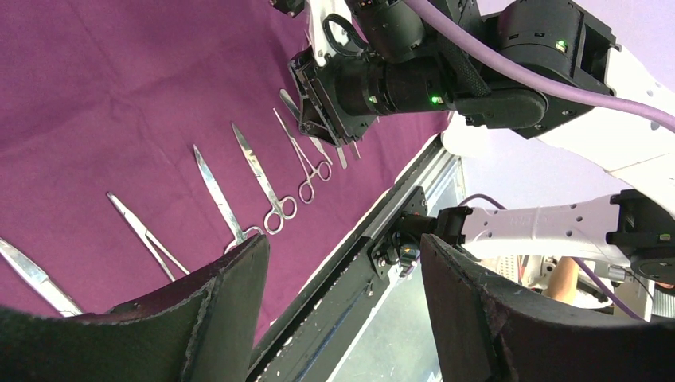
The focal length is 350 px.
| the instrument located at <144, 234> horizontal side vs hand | left |
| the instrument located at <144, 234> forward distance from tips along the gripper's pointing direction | 3.0 in |
